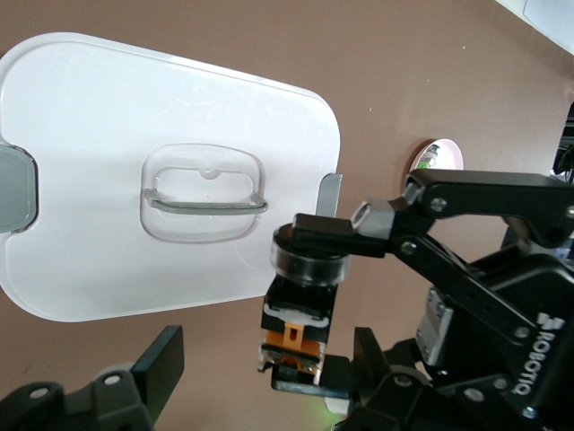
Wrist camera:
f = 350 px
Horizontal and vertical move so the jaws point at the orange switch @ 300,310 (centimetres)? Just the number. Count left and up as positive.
-1.5, 2.7
